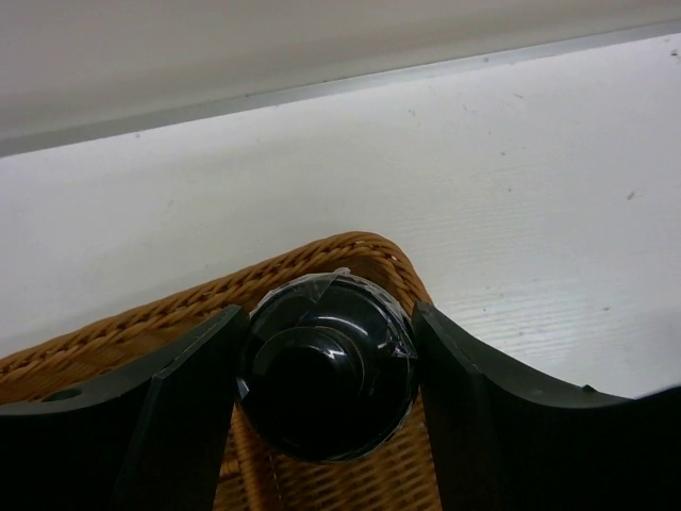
distance from camera to the spot at pixel (61, 207)? (Unit: millimeters) Roughly is fine. Spell it out. Three hundred sixty-seven millimetres.
What is the distance between the spot at pixel (57, 219) and the spot at pixel (425, 225), measured point to point? (Unit: millimeters) Roughly is fine. Spell it out. Three hundred sixteen millimetres.
How much extra depth does the spot at pixel (416, 66) have over the spot at pixel (442, 416)? (Unit: millimeters) Roughly is fine. Spell it out. Two hundred sixty-seven millimetres.
How far from the camera would you say the spot at pixel (151, 416) is? (Unit: millimeters) Roughly is fine. Spell it out. Seventy-eight millimetres.
what is distance between the spot at pixel (416, 66) and the spot at pixel (441, 186)
(Unit: millimeters) Roughly is fine. Spell it out. One hundred twenty-five millimetres.
How far back from the lens is the spot at pixel (441, 186)? (Unit: millimeters) Roughly is fine. Spell it out. Three hundred thirty millimetres.
What depth does the camera see the spot at pixel (57, 219) at? (Unit: millimeters) Roughly is fine. Spell it out. Three hundred sixty-three millimetres.
If you stretched a string from the spot at pixel (151, 416) straight to the spot at pixel (442, 416), how long would it be? (Unit: millimeters) Roughly is fine. Spell it out. Sixty-nine millimetres.
